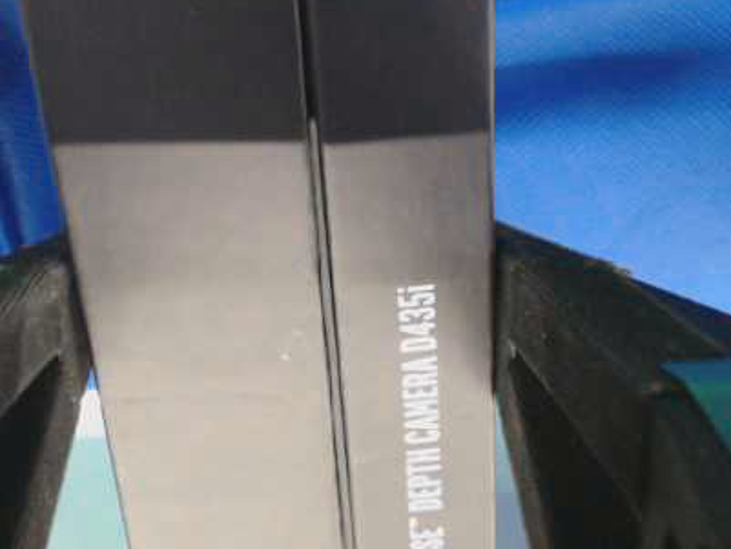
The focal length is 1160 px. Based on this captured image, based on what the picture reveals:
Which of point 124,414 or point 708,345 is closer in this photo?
point 708,345

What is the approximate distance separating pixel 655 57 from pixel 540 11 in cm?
2.7

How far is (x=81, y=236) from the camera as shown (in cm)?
13.6

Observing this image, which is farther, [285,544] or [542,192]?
[542,192]

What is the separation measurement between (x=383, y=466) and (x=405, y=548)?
0.57 inches

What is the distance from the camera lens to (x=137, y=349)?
0.476 ft

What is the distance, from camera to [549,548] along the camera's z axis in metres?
0.135

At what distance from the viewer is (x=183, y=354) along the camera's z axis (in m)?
0.146

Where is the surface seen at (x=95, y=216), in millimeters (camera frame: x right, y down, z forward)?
(-32, -7, 135)

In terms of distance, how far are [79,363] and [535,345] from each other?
0.201ft

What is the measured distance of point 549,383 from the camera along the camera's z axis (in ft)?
0.428

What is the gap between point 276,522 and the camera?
160 mm

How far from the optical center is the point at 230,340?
146mm

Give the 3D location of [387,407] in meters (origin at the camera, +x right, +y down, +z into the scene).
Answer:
(0.003, 0.017, 0.153)

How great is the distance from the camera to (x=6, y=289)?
0.419 ft

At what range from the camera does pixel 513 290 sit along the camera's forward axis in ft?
0.468

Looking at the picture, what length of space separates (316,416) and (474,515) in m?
0.027

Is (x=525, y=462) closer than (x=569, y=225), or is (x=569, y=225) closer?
(x=525, y=462)

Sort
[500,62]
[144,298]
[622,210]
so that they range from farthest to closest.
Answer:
[622,210], [500,62], [144,298]

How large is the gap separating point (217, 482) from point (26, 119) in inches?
3.68

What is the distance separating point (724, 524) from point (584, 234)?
0.537 ft

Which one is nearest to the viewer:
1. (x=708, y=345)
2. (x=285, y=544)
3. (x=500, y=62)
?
(x=708, y=345)

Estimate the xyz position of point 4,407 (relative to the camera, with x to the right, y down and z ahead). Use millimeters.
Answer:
(-40, 15, 129)
